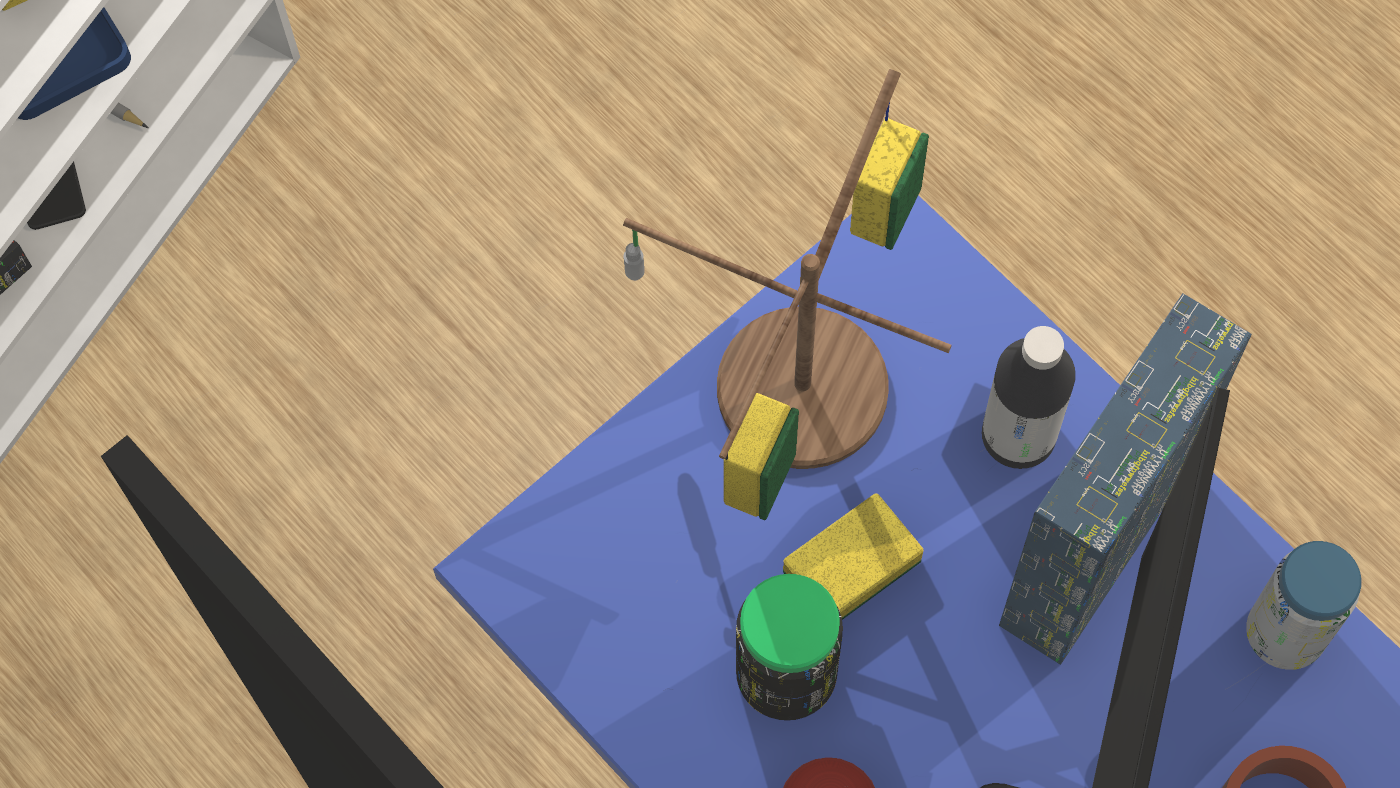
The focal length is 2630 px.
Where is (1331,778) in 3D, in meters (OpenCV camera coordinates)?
(0.474, 0.289, 1.978)

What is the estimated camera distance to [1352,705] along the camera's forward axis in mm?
2049

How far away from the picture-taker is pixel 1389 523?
3.067 metres

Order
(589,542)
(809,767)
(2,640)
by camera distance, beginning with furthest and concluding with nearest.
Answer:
(2,640) → (589,542) → (809,767)

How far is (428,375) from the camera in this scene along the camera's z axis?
10.341 feet

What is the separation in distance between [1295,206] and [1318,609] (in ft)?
4.508

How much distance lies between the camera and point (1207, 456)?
1623 millimetres

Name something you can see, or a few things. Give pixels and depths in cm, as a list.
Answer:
- box [1119, 478]: 183.6 cm

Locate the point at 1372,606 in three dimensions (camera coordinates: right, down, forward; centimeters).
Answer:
(77.4, 24.4, 303.0)

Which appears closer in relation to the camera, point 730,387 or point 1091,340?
point 730,387

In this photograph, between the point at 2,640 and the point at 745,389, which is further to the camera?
the point at 2,640

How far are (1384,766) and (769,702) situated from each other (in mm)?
478

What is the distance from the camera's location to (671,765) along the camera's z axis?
203.7 cm

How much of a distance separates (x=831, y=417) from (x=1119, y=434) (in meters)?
0.338

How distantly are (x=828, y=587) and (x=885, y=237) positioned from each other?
0.909ft

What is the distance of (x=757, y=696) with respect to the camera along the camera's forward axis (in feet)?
6.589

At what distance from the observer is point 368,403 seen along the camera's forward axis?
3.139m

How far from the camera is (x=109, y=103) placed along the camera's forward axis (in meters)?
2.920
